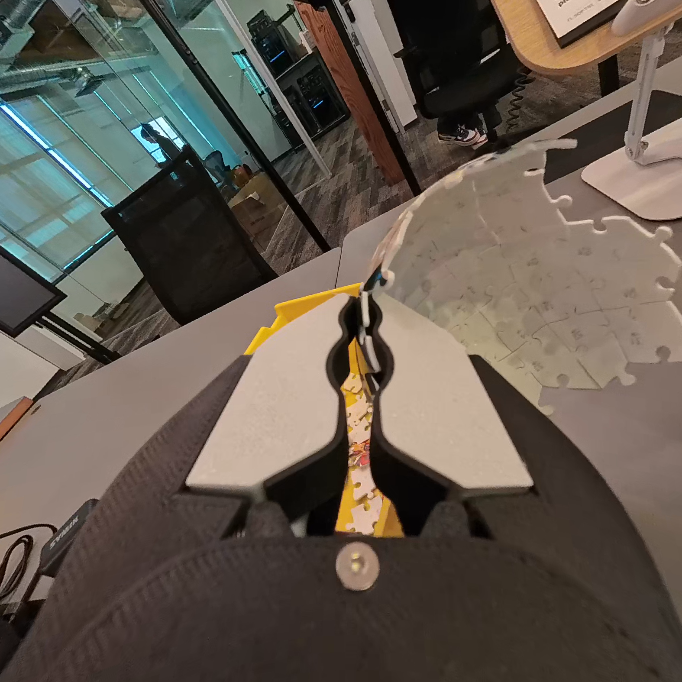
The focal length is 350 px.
- Give me the range from the camera to the half-built puzzle ball located at column 543, row 290. Roughly is fine. Answer in a sentence.
- It's 0.16 meters away.
- Find the distance between the spot at pixel column 417, row 93 and the camera. Roughly is fine. Tell me briefly.
- Somewhere near 1.68 meters.
- What is the depth value of the spot at pixel column 602, row 193? Roughly is fine. Tell me briefly.
- Close to 0.37 meters.
- please estimate depth for the spot at pixel column 551, row 399
Roughly is fine. Tell me briefly.
- About 0.26 meters.
- Depth check: which is nearer the camera, the spot at pixel column 134, row 494 or the spot at pixel column 326, row 37? Answer in a sentence.
- It's the spot at pixel column 134, row 494.
- Let me check the distance from the half-built puzzle ball located at column 543, row 290 to the spot at pixel column 417, row 93. Roughly is fine. Tell me briefly.
- Looks like 1.98 meters.
- What's the range from the camera to the spot at pixel column 538, row 15? Roughly is fine. Answer in a sentence.
- I'd say 0.27 meters.
- How far from the camera would you say the spot at pixel column 590, row 256 is? Roughly is fine. Answer in a sentence.
- It's roughly 0.15 meters from the lens.
